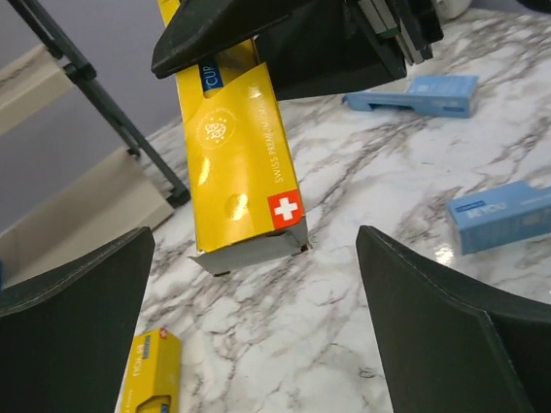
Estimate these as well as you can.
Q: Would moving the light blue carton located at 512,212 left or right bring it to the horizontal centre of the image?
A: left
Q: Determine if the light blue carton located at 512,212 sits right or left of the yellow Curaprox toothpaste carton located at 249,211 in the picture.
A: right
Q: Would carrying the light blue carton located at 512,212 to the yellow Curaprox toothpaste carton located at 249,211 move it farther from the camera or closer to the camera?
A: closer
